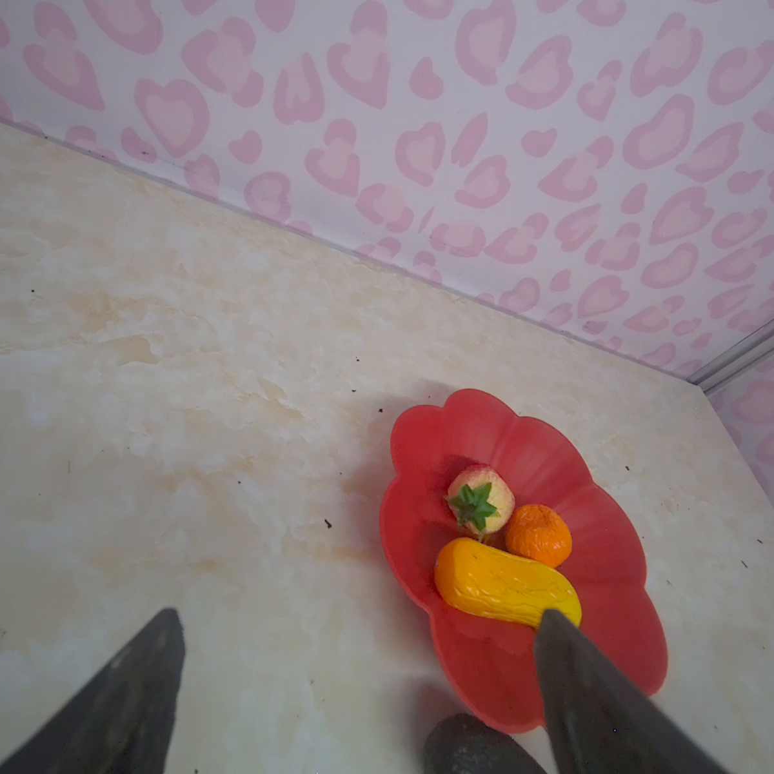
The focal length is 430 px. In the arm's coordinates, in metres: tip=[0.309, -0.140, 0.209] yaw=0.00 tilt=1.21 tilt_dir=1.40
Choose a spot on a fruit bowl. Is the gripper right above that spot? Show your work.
Fruit bowl: pixel (459, 433)
Where the gripper would land: (200, 728)
Error right in the image ≈ 0.177 m
Error up in the image ≈ 0.202 m
Image right, in the arm's axes = (cos(yaw), sin(yaw)) = (cos(0.00), sin(0.00)) = (1.000, 0.000)
Image up, in the arm's axes = (-sin(yaw), cos(yaw)) = (0.000, 1.000)
Move = error right · image right + error up · image up = 0.177 · (1.000, 0.000) + 0.202 · (0.000, 1.000) = (0.177, 0.202) m
New position = tip + move = (0.309, -0.140) + (0.177, 0.202) = (0.486, 0.062) m
Length of the move = √(0.177² + 0.202²) = 0.269 m
Lined up (within 0.02 m)? 0.269 ≥ 0.02, so no
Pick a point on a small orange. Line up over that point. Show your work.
Small orange: pixel (536, 533)
Where the gripper would land: (200, 728)
Error right in the image ≈ 0.231 m
Error up in the image ≈ 0.120 m
Image right, in the arm's axes = (cos(yaw), sin(yaw)) = (cos(0.00), sin(0.00)) = (1.000, 0.000)
Image up, in the arm's axes = (-sin(yaw), cos(yaw)) = (0.000, 1.000)
Move = error right · image right + error up · image up = 0.231 · (1.000, 0.000) + 0.120 · (0.000, 1.000) = (0.231, 0.120) m
New position = tip + move = (0.309, -0.140) + (0.231, 0.120) = (0.540, -0.020) m
Length of the move = √(0.231² + 0.120²) = 0.260 m
Lined up before moving (within 0.02 m)? 0.260 ≥ 0.02, so no
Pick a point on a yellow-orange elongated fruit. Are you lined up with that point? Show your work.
Yellow-orange elongated fruit: pixel (494, 584)
Where the gripper would land: (200, 728)
Error right in the image ≈ 0.176 m
Error up in the image ≈ 0.076 m
Image right, in the arm's axes = (cos(yaw), sin(yaw)) = (cos(0.00), sin(0.00)) = (1.000, 0.000)
Image up, in the arm's axes = (-sin(yaw), cos(yaw)) = (0.000, 1.000)
Move = error right · image right + error up · image up = 0.176 · (1.000, 0.000) + 0.076 · (0.000, 1.000) = (0.176, 0.076) m
New position = tip + move = (0.309, -0.140) + (0.176, 0.076) = (0.485, -0.064) m
Length of the move = √(0.176² + 0.076²) = 0.192 m
Lined up (within 0.02 m)? 0.192 ≥ 0.02, so no
